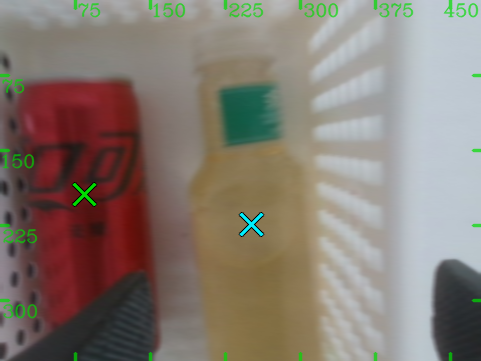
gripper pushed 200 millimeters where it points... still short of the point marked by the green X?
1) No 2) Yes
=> 1)
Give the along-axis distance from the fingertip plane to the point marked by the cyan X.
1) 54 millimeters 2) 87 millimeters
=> 2)
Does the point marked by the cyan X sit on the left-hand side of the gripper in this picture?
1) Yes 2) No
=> 1)
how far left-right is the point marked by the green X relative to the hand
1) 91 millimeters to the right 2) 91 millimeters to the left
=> 2)
